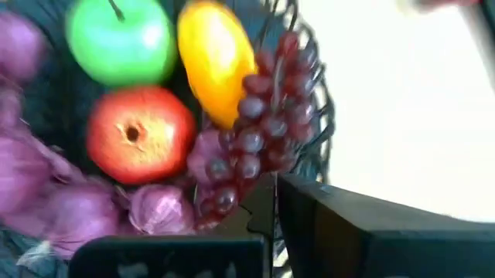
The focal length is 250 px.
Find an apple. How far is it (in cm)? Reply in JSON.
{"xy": [119, 31], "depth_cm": 17.9}
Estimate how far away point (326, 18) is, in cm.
27.9
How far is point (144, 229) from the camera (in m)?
0.170
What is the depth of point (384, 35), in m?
0.286
